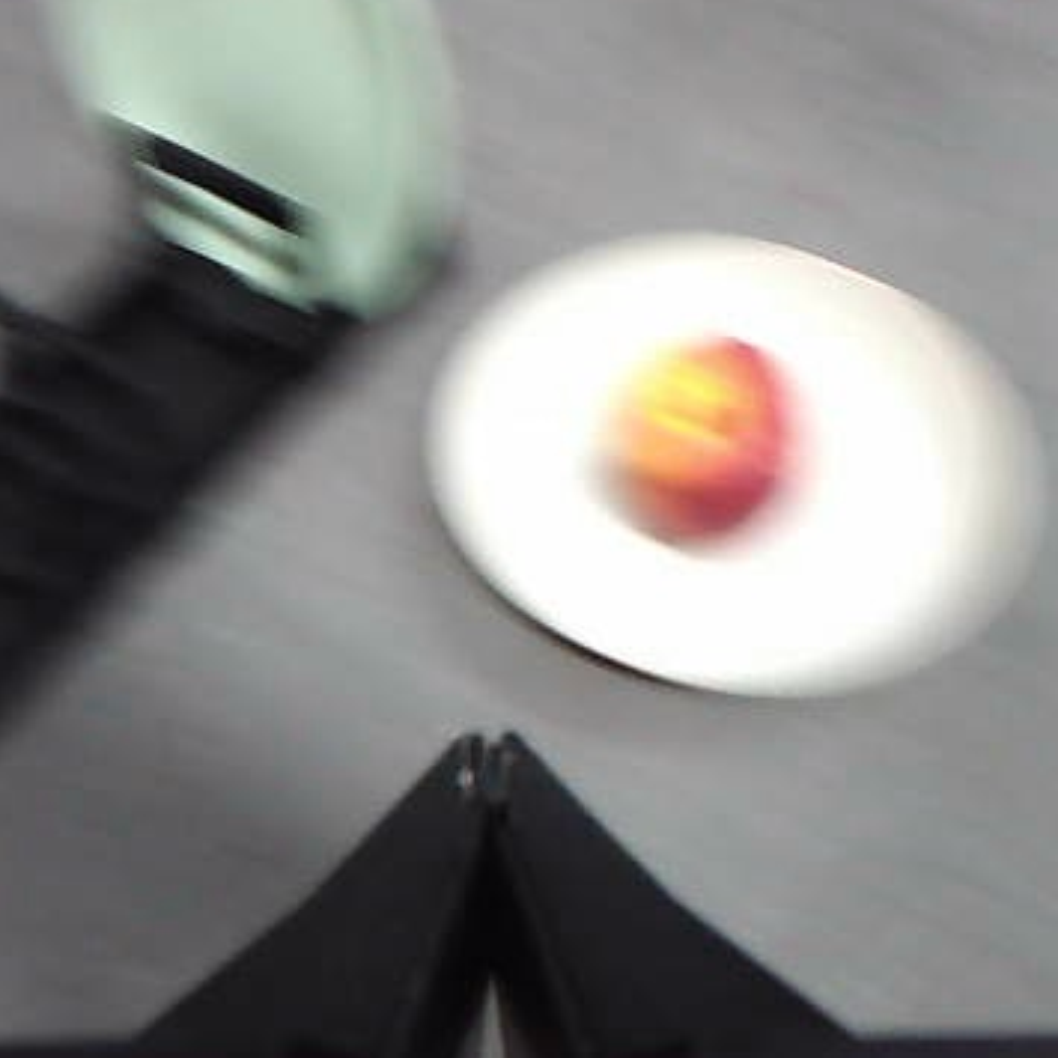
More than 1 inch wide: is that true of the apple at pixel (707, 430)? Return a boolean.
true

